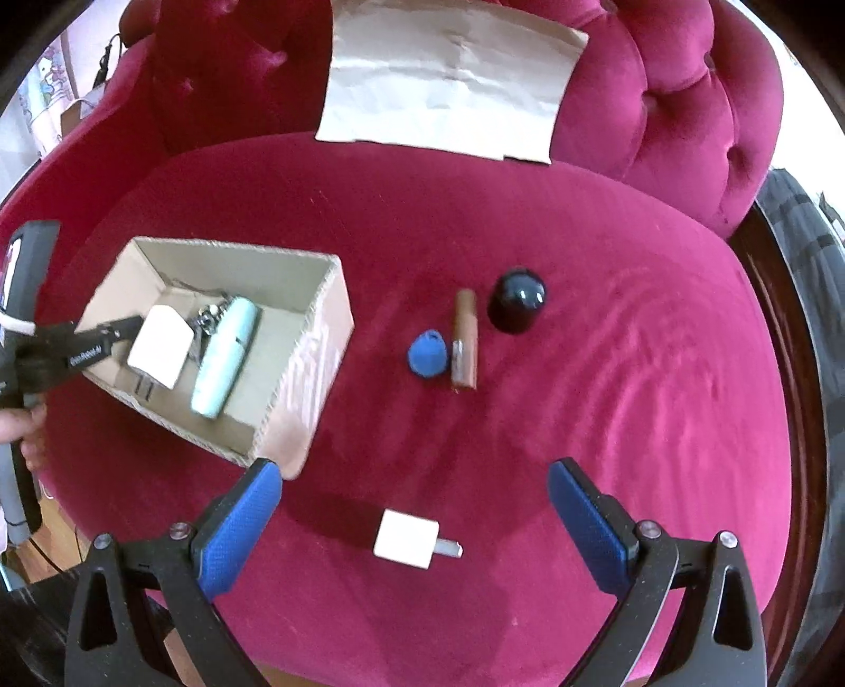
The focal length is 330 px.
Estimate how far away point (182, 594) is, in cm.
4.1
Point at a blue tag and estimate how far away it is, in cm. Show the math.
Location: (429, 354)
Opposite edges: (407, 361), (446, 349)
Span in the image = sqrt((446 - 407)**2 + (361 - 349)**2) = 41 px
Physical span ~ 2.8 cm
Depth = focal length * physical span / span in the image = 330 * 2.8 / 41 = 22.5 cm
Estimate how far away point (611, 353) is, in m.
0.231
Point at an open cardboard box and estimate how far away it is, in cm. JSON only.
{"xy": [317, 339], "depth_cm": 16.7}
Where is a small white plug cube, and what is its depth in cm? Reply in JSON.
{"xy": [407, 538], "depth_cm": 15.5}
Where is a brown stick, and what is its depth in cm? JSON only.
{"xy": [466, 341], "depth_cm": 21.4}
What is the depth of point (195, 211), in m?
0.294
